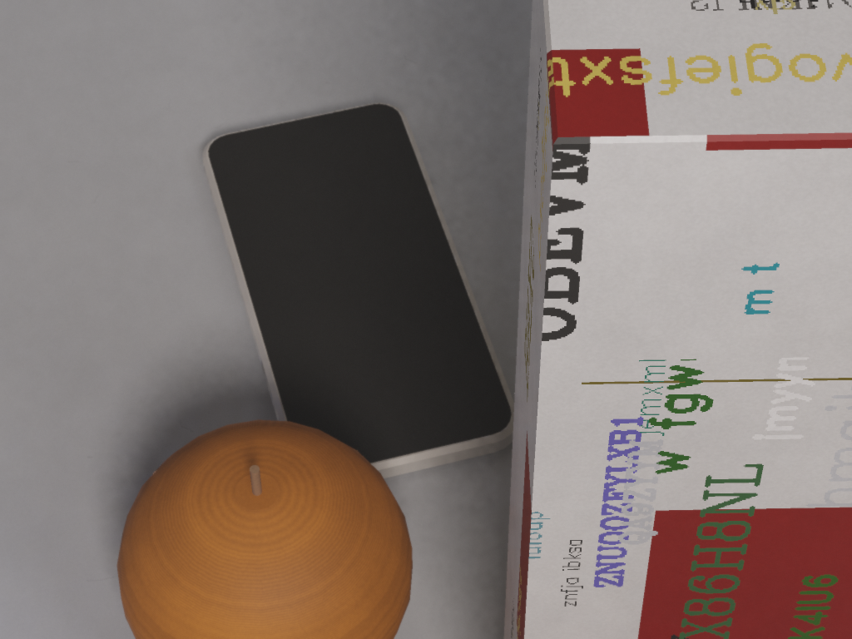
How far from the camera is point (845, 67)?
37.6 cm

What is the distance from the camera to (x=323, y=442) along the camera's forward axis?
1.923 feet

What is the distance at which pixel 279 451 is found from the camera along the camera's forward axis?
1.894 ft

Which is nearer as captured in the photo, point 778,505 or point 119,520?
point 778,505

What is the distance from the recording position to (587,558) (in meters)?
0.47

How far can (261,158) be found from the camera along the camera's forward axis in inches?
28.51

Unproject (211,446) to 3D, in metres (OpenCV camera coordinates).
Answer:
(-0.056, 0.033, 0.582)

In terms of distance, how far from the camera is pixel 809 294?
0.40 m

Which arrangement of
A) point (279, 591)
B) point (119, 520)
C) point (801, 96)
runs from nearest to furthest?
1. point (801, 96)
2. point (279, 591)
3. point (119, 520)

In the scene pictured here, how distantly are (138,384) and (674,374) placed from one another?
29.3cm

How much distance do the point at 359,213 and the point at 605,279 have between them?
32.0 cm

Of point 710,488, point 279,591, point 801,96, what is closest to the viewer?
point 801,96

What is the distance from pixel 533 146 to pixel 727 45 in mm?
56

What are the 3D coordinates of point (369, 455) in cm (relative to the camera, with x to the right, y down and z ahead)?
(-1.7, 4.0, 65.2)

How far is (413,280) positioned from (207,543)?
156 millimetres

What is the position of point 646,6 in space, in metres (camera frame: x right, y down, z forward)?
(0.038, -0.054, 0.385)

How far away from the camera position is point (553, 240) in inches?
15.20

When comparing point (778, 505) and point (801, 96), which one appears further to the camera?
point (778, 505)

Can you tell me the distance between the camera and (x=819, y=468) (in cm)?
44.3

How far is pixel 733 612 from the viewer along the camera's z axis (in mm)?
487

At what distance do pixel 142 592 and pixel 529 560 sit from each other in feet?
0.46

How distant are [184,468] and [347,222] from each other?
0.496 ft
